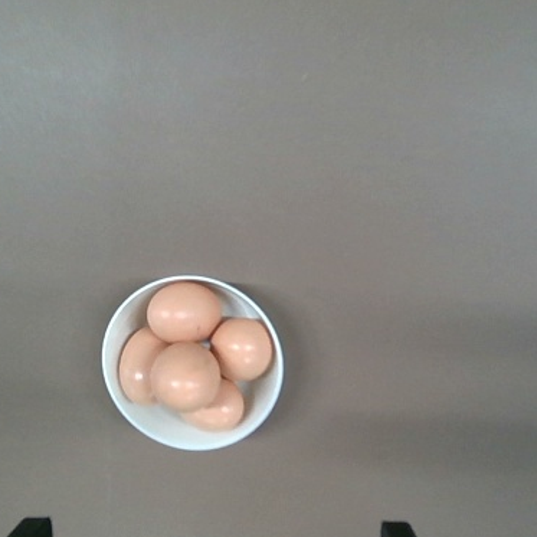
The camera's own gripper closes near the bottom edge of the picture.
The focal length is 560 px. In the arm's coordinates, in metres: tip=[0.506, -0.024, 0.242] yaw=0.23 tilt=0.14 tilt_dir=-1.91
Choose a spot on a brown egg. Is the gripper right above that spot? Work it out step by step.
Brown egg: pixel (183, 313)
Where the gripper would land: (261, 352)
Gap right in the image ≈ -0.048 m
Gap up in the image ≈ 0.027 m
Image right, in the arm's axes = (cos(yaw), sin(yaw)) = (cos(0.23), sin(0.23)) = (0.974, 0.228)
Image up, in the arm's axes = (-sin(yaw), cos(yaw)) = (-0.228, 0.974)
Move = gap right · image right + gap up · image up = -0.048 · (0.974, 0.228) + 0.027 · (-0.228, 0.974) = (-0.053, 0.015) m
Goal = tip + move = (0.506, -0.024) + (-0.053, 0.015) = (0.453, -0.009) m
Length of the move = √((-0.053)² + 0.015²) = 0.055 m
Lined up (within 0.02 m)? 0.055 ≥ 0.02, so no
